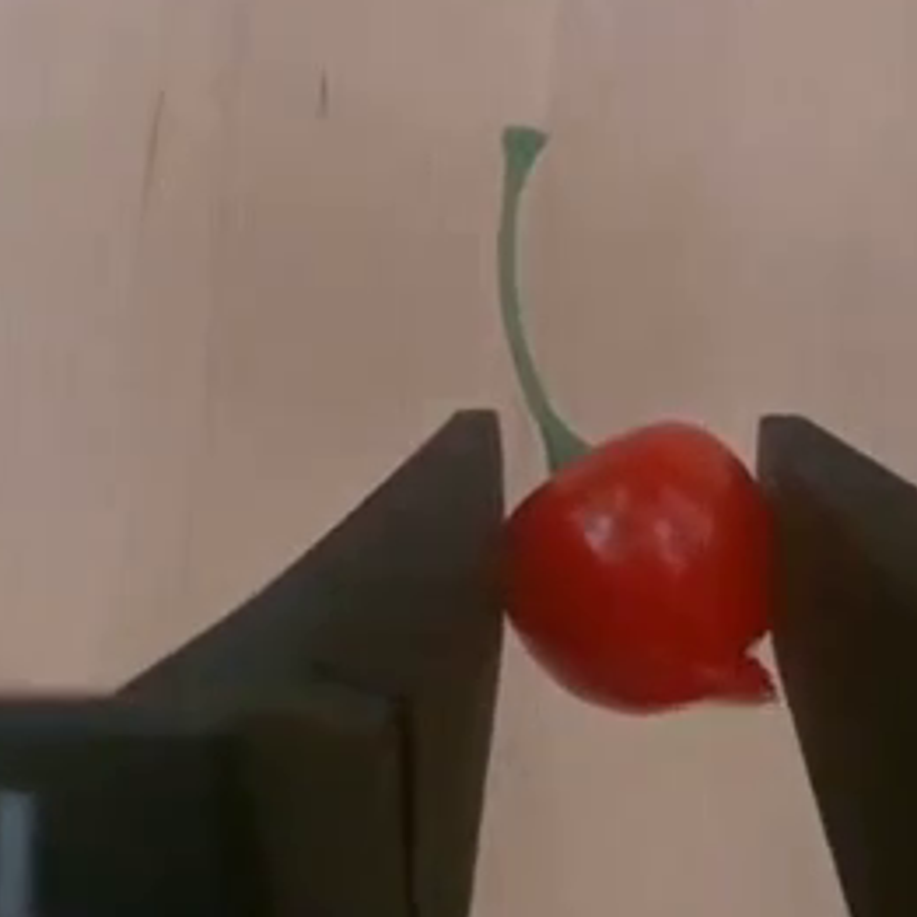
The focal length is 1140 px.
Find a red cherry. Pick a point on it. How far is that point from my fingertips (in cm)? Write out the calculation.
Where the fingertips would meet: at (640, 489), depth: about 10.9 cm
Red cherry: at (642, 547), depth: about 9.5 cm
Forward = object depth - fingertip depth = 9.5 - 10.9 = -1.4 cm
Right of the fingertips: about -0.1 cm
Down from the fingertips: about 0.3 cm
Distance = sqrt(forward^2 + right^2 + down^2) = sqrt((-1.4)^2 + (-0.1)^2 + 0.3^2) = 1.4 cm
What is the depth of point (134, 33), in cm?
17.1
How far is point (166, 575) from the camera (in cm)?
18.2
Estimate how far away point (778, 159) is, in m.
0.179
